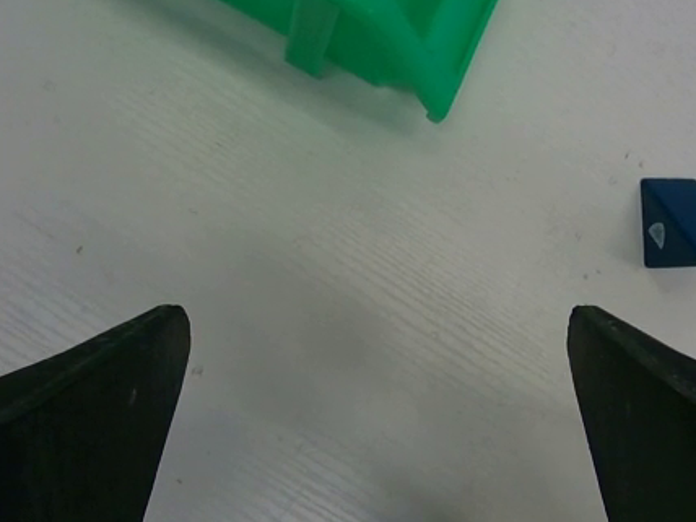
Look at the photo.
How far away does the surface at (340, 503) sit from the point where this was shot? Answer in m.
Approximately 0.251 m.
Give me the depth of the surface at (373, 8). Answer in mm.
Approximately 180 mm.
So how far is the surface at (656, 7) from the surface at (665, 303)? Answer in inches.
They're about 5.4 in apart.
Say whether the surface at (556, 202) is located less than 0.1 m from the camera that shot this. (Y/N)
N
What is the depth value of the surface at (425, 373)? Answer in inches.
Estimated at 10.1 in.
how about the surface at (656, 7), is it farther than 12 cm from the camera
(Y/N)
Y
